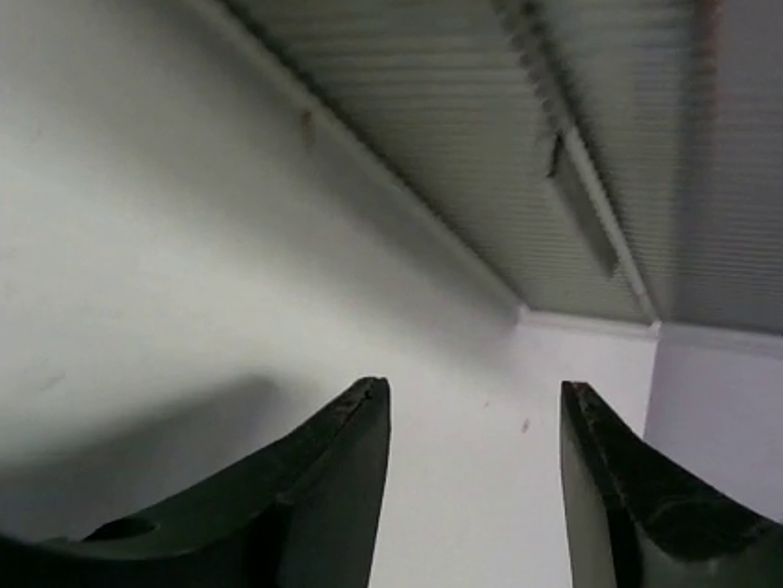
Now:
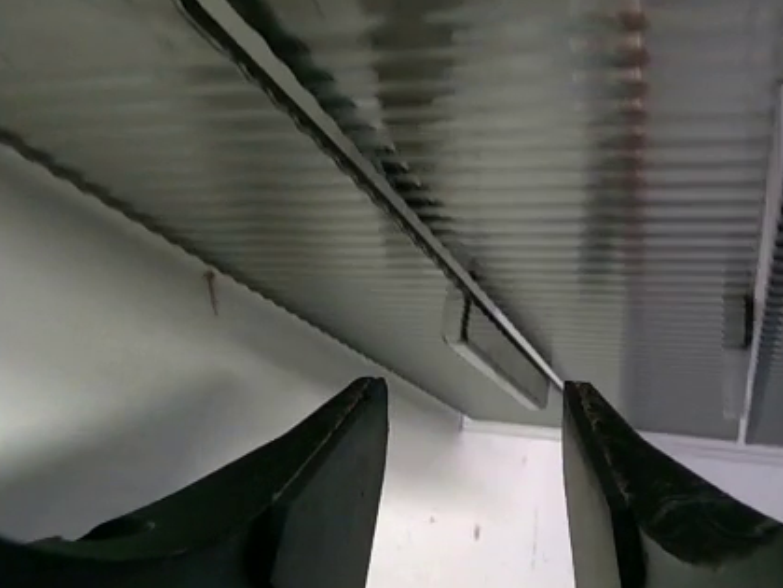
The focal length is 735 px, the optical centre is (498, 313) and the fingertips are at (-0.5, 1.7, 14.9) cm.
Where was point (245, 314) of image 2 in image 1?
[336, 162]
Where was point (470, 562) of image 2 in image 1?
[518, 456]
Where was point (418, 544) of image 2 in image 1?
[472, 426]
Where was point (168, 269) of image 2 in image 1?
[273, 99]
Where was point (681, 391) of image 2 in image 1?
[746, 266]
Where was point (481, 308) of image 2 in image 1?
[567, 151]
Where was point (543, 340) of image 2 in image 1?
[619, 193]
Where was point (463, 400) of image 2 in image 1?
[525, 283]
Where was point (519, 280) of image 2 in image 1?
[607, 115]
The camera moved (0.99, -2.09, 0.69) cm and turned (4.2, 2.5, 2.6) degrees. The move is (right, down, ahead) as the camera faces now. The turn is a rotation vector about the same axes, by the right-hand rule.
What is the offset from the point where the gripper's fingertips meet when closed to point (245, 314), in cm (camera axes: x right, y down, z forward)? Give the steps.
In image 1: (336, 162)
Lens distortion: small
Corrected for the turn = (336, 162) rotated by (-4.2, -2.5, -2.6) degrees = (299, 224)
Parallax in y = 224 - 314 = -90 px
Pixels from centre = 224 - 313 = -89 px
Depth = (focal length * move down - pixels from centre * move ahead) / parallax = (735 * (-2.09) - (-89) * 0.69) / (-90) = (-1536.15 - (-61.41)) / (-90) = -1474.74 / (-90) = 16.4 cm
Right of the camera = (x - centre x) * depth / focal length = (245 - 498) * 16.4 / 735 = -5.6 cm
Down from the camera = (y - centre y) * depth / focal length = (314 - 313) * 16.4 / 735 = 0.0 cm
From the fingertips = (right, down, depth) - fingertips = (-5.6, 0.0, 16.4) - (-0.5, 1.7, 14.9) = (-5.1, -1.7, 1.5) cm
Between the fingers? no
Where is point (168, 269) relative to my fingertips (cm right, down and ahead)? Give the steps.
In image 1: (273, 99)
Lens distortion: small
Corrected for the turn = (273, 99) rotated by (-4.2, -2.5, -2.6) degrees = (234, 165)
Parallax in y = 165 - 269 = -104 px
Pixels from centre = 165 - 313 = -148 px
Depth = (focal length * move down - pixels from centre * move ahead) / parallax = (735 * (-2.09) - (-148) * 0.69) / (-104) = (-1536.15 - (-102.12)) / (-104) = -1434.03 / (-104) = 13.8 cm
Right of the camera = (x - centre x) * depth / focal length = (168 - 498) * 13.8 / 735 = -6.2 cm
Down from the camera = (y - centre y) * depth / focal length = (269 - 313) * 13.8 / 735 = -0.8 cm
From the fingertips = (right, down, depth) - fingertips = (-6.2, -0.8, 13.8) - (-0.5, 1.7, 14.9) = (-5.7, -2.5, -1.1) cm
Between the fingers? no
